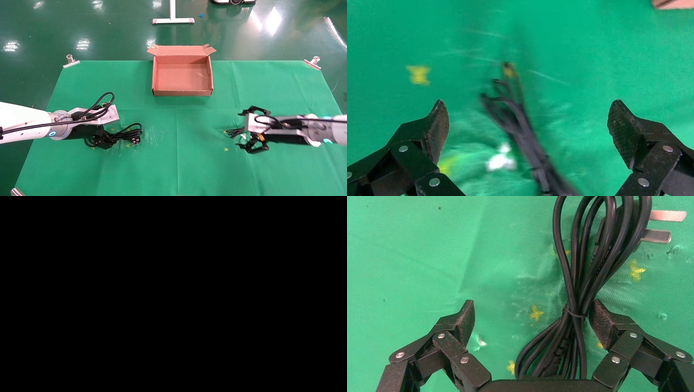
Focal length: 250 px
- greater camera distance (the spot at <569, 102>, the spot at <376, 45>): spot at <569, 102>
- range to the spot at <475, 65> (millimetres): 185
- Distance (the spot at <569, 102>, the spot at <577, 84>) (millimetres): 18
- the spot at <407, 21> depth (millimetres): 172
- point-to-point distance the spot at <616, 10>–the spot at <407, 21> (millimetres): 184
